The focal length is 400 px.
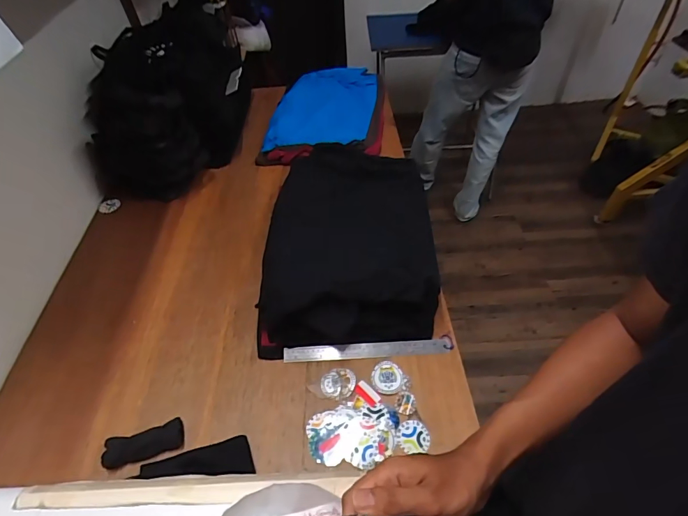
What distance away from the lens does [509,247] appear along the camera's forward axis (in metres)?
2.076

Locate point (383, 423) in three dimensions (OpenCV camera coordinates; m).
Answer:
(0.069, 0.291, 0.700)

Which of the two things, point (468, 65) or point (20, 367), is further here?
point (468, 65)

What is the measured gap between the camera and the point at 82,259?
1.047m

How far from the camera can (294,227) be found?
927mm

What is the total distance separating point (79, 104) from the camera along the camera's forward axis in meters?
1.101

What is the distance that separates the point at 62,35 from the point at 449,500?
1.376 meters

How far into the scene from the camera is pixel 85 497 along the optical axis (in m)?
0.490

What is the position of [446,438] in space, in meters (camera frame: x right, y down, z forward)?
(0.177, 0.314, 0.690)

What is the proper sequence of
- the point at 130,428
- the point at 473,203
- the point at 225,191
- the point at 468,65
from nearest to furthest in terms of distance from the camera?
the point at 130,428, the point at 225,191, the point at 468,65, the point at 473,203

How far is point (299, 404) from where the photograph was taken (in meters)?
0.734

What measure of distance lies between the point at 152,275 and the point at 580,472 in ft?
2.958

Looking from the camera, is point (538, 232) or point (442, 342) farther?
point (538, 232)

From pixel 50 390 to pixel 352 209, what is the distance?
28.80 inches

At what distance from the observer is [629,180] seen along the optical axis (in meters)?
1.999

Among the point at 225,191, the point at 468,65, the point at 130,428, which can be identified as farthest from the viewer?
the point at 468,65

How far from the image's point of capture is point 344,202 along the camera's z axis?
98.6 centimetres

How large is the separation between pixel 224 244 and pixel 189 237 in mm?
96

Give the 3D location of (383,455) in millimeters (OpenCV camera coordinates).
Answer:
(66, 329, 663)

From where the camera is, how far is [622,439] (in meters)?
0.374

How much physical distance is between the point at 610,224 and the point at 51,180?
2.337m

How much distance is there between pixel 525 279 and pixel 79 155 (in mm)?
1816

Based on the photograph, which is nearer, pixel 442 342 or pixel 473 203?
pixel 442 342
